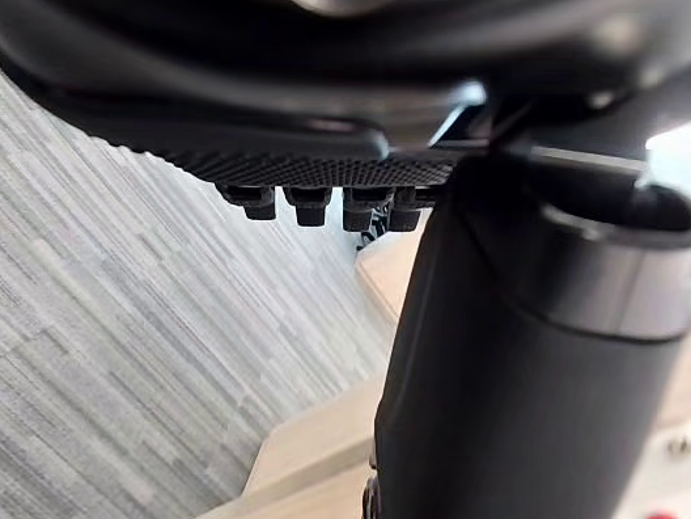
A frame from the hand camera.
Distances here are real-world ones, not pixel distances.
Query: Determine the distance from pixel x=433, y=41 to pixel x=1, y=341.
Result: 0.944 m
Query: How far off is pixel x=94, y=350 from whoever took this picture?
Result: 0.848 m
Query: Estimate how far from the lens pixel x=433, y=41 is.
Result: 0.044 m
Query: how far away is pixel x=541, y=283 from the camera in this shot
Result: 0.047 m
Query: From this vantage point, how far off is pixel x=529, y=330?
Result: 0.048 m
